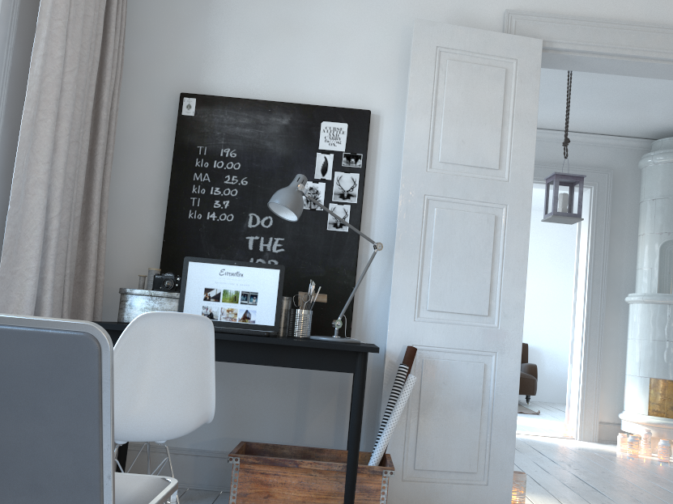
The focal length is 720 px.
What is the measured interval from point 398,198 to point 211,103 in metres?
1.04

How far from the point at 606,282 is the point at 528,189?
11.4 ft

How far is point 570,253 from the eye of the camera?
34.6ft

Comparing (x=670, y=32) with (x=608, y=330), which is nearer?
(x=670, y=32)

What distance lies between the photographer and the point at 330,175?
3542 mm

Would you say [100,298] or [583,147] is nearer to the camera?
[100,298]

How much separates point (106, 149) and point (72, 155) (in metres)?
0.44

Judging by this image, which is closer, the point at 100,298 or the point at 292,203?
the point at 292,203

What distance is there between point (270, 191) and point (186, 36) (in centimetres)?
92

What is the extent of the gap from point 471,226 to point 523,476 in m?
1.27

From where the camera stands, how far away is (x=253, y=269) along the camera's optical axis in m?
3.17

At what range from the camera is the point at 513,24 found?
3630 mm

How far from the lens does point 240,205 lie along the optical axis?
3.54 meters

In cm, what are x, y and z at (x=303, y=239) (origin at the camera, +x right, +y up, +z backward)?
(-16, 6, -351)

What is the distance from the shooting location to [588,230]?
6.57 m

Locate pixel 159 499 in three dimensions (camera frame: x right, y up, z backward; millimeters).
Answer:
(-351, -494, -1441)

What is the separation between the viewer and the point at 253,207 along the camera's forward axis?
3534 millimetres

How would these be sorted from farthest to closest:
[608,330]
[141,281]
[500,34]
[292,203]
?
[608,330]
[500,34]
[141,281]
[292,203]

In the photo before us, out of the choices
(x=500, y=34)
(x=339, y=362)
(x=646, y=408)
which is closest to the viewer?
(x=339, y=362)

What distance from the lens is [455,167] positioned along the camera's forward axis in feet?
11.4

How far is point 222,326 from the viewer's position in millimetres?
3148

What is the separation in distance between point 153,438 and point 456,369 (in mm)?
1566

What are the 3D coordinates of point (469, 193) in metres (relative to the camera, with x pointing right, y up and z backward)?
(0.64, 0.28, -3.45)
